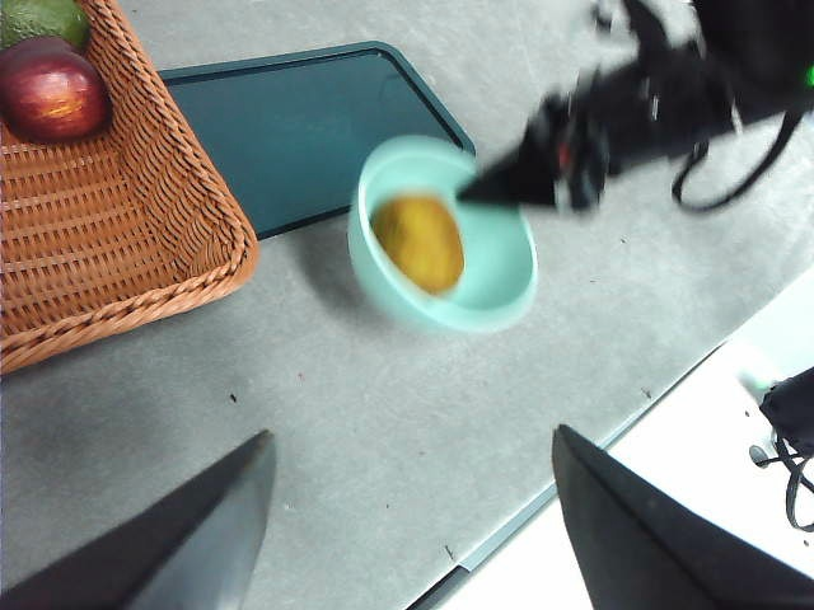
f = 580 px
Operator: Spatially speaking, is the gripper on the right-hand side of the dark rectangular tray @ (289, 126)? True or false?
Robot: true
Operator: Which side of the brown wicker basket @ (129, 234) is the dark rectangular tray @ (289, 126) on in the image, left or right?
Robot: right
Operator: Would the gripper be moving toward the green fruit @ (60, 19) if it traveled left? True or false?
Robot: true
Operator: Taking the teal bowl @ (496, 289) as the fixed target, in which direction, right or left, must the green fruit @ (60, 19) travel within the frame?
Robot: right
Operator: For moving the green fruit @ (60, 19) to the brown wicker basket @ (129, 234), state the direction in the image: up or down.
Robot: down
Operator: The dark rectangular tray @ (289, 126) doesn't move. Which direction in the frame, up or down, does the teal bowl @ (496, 289) have to travel to reach it?
Robot: up
